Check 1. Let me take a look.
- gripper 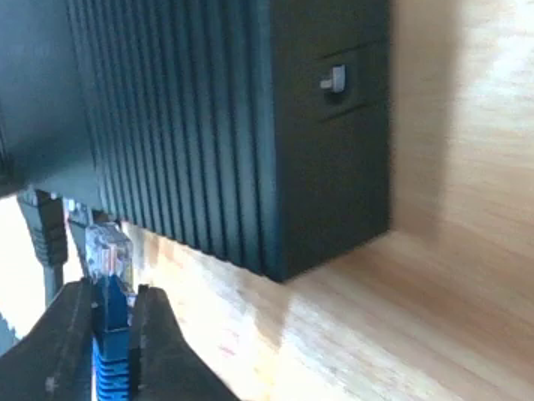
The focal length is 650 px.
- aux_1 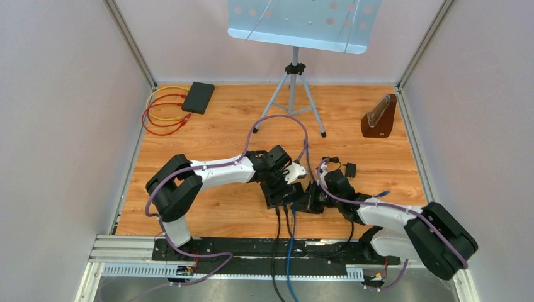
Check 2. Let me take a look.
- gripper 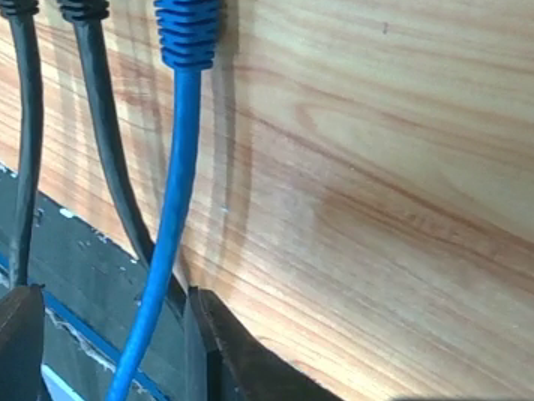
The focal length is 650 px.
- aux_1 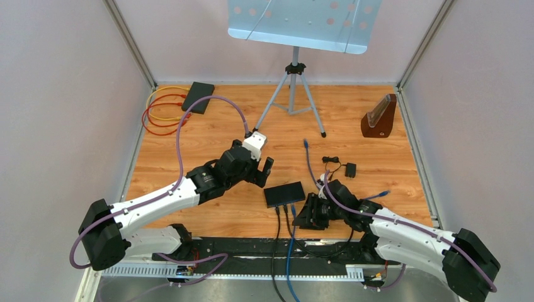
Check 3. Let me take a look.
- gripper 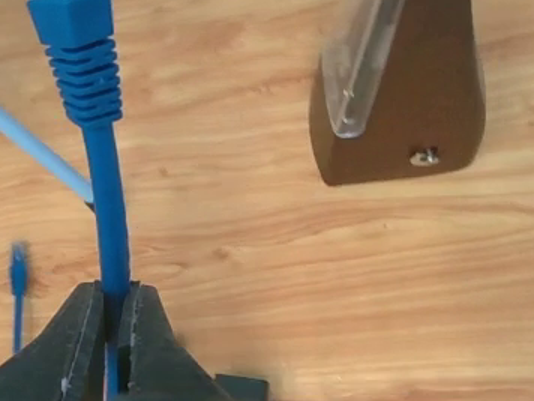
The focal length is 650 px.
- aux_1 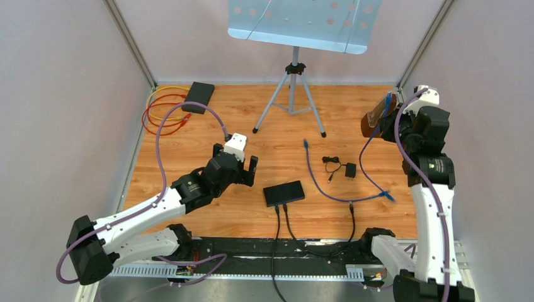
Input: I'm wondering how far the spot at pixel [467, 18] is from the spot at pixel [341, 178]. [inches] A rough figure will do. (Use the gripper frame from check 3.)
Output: about 6 in
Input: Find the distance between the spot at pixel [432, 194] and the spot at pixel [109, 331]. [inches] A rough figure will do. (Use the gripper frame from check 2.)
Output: about 6 in
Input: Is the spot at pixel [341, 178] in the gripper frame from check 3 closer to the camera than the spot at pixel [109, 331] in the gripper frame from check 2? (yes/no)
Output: no
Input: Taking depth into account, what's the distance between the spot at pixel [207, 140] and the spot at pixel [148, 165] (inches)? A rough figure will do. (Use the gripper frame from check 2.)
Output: about 1 in
